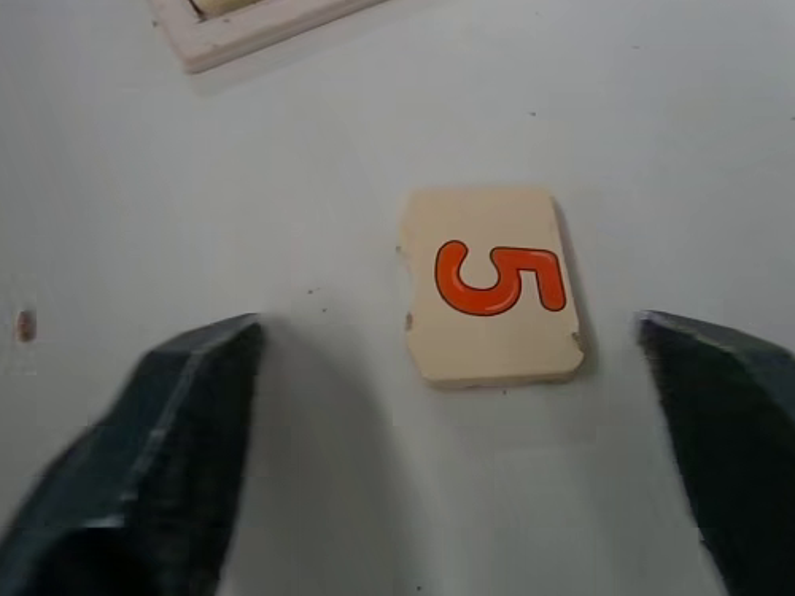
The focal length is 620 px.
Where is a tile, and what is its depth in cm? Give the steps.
Pixel: (493, 321)
Endpoints: (414, 291), (568, 279)
Span in pixels = √((568 - 414)² + (291 - 279)²) = 154 px
True span ≈ 2.6 cm
Distance = focal length · true span / span in pixels = 620 · 2.6 / 154 = 10.5 cm
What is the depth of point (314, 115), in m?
0.12
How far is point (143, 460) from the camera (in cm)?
6.4
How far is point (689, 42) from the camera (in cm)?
12.7
